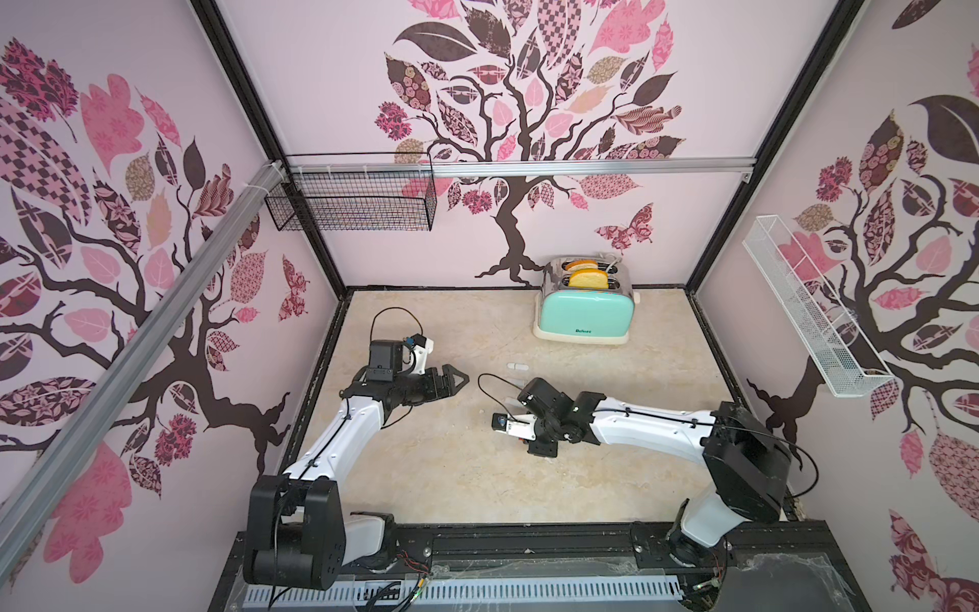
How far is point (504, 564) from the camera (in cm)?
74.0
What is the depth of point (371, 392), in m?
0.615
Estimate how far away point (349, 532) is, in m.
0.529
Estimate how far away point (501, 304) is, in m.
1.198
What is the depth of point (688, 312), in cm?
117.9
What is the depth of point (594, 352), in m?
1.073
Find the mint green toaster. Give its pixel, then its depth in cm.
(581, 302), 98.3 cm
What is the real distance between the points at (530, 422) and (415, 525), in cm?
34.2
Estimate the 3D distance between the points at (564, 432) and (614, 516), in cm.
32.2
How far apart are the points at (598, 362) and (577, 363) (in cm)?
6.0
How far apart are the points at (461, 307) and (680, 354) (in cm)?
67.2
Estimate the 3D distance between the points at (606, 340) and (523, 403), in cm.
47.7
